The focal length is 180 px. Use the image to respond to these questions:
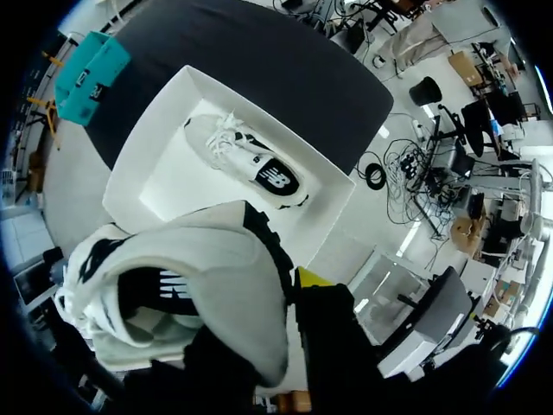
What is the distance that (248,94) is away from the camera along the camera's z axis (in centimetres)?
37.6

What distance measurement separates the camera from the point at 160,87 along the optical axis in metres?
0.341

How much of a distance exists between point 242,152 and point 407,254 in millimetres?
1769

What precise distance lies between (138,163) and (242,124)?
0.244 meters

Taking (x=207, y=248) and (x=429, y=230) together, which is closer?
(x=207, y=248)

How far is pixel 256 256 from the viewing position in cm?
8.8

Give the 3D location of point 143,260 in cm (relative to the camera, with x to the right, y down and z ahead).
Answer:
(-6.8, 2.8, 6.8)

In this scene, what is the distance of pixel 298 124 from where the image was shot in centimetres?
39.8

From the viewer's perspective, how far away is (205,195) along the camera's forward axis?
385mm

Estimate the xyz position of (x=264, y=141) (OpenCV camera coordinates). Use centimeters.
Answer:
(-3.5, -13.7, 38.5)

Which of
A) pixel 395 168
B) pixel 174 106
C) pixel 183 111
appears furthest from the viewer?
pixel 395 168

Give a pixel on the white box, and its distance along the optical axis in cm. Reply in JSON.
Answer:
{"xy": [130, 185], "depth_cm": 30.0}

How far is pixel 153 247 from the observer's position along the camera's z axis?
72 millimetres

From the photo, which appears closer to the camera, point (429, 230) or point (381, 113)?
point (381, 113)

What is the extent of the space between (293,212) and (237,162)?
7.06 inches

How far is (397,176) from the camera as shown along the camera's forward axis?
126.8cm

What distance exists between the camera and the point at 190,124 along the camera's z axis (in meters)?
0.314

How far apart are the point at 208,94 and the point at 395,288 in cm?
170.9
